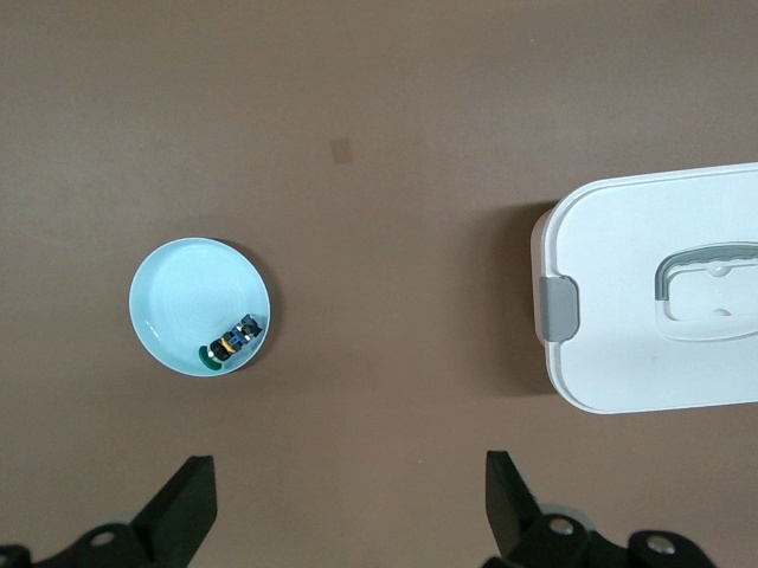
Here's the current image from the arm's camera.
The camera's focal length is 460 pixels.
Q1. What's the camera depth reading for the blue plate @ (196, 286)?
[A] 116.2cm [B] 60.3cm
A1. [B] 60.3cm

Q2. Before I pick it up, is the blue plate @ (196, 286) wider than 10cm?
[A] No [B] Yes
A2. [B] Yes

